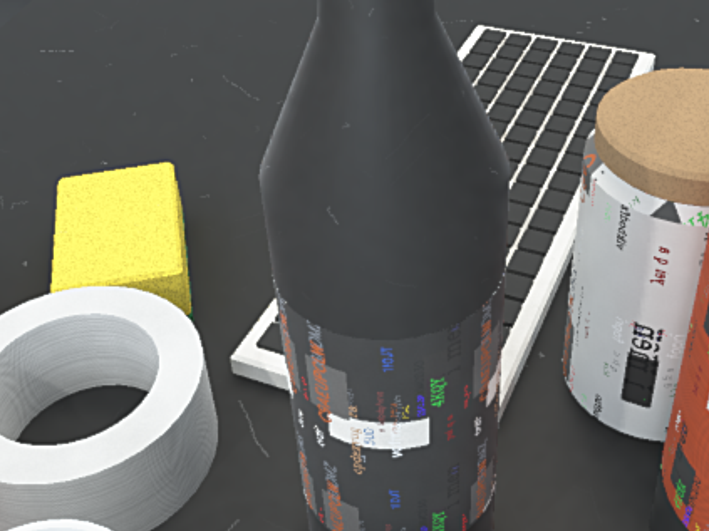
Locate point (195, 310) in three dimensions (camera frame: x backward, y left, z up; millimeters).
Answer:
(-535, 84, -24)

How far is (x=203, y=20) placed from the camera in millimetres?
785

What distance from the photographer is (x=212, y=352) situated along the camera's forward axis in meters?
0.511

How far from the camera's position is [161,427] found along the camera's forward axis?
0.413 m

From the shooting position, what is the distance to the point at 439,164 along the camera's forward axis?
0.894 ft

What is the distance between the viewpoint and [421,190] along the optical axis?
0.893 feet

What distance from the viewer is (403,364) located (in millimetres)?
306

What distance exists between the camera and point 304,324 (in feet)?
1.018

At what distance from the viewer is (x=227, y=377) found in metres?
0.497

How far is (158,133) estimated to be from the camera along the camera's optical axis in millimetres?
666
